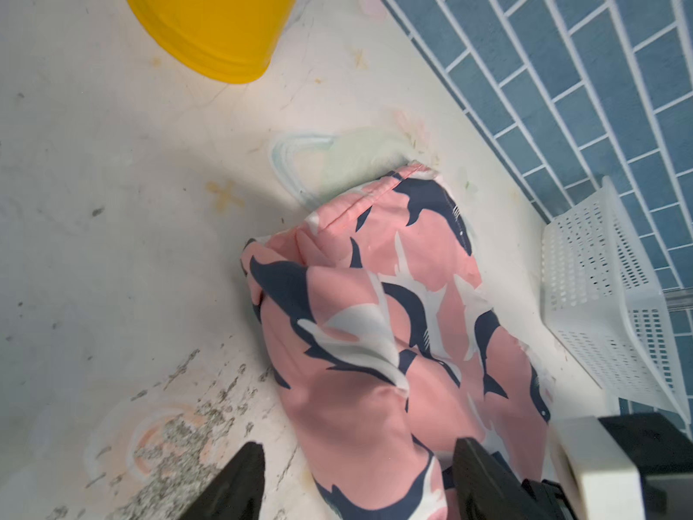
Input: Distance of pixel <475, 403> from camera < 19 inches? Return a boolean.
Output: true
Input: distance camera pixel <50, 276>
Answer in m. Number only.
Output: 0.138
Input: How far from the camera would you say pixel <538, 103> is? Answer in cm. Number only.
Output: 40.4
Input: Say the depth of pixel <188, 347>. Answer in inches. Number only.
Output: 6.3
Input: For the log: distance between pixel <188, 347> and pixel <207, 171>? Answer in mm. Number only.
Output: 100
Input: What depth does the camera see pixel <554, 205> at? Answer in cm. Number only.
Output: 52.6
